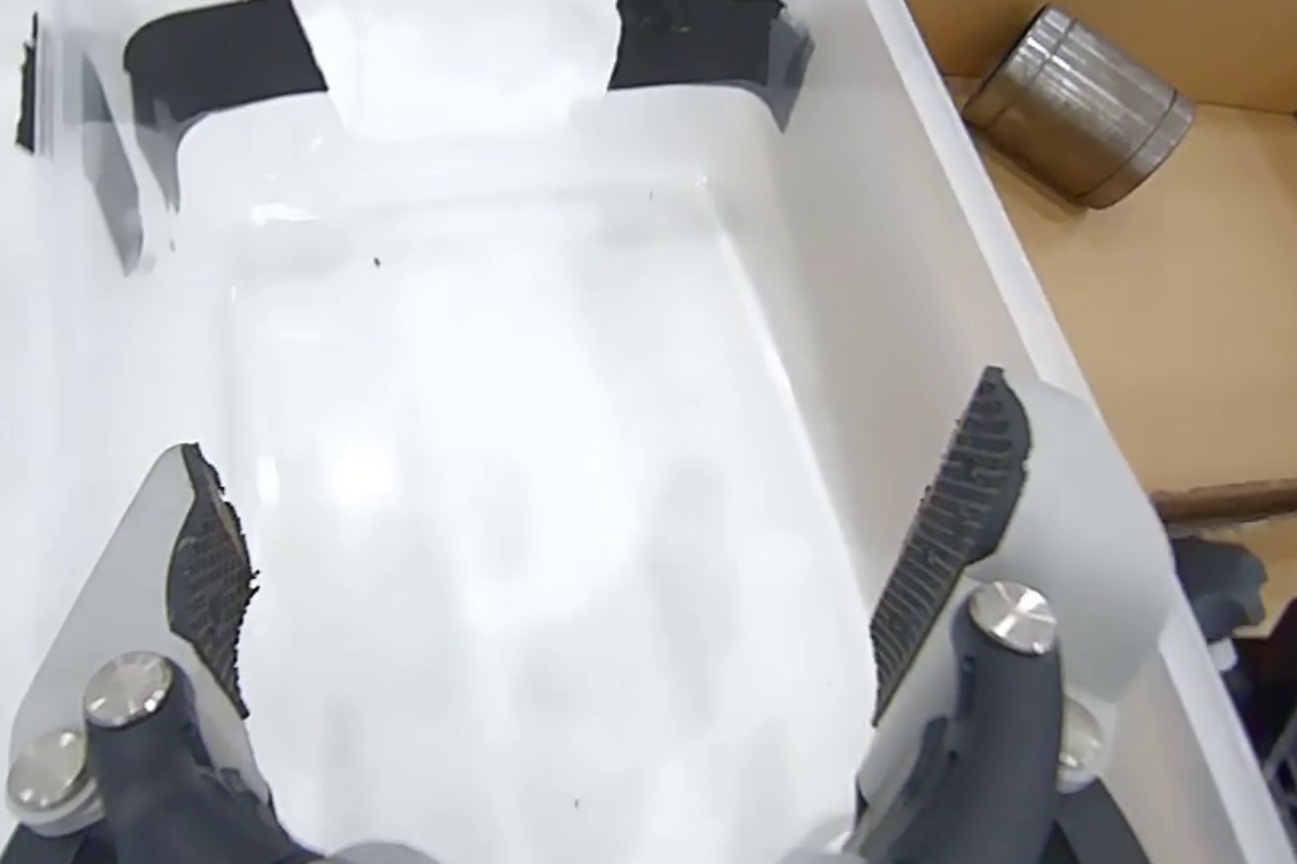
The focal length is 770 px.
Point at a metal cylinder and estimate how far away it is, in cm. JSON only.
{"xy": [1081, 102], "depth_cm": 28.1}
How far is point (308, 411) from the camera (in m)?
0.225
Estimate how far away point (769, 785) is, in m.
0.210
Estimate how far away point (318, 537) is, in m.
0.213
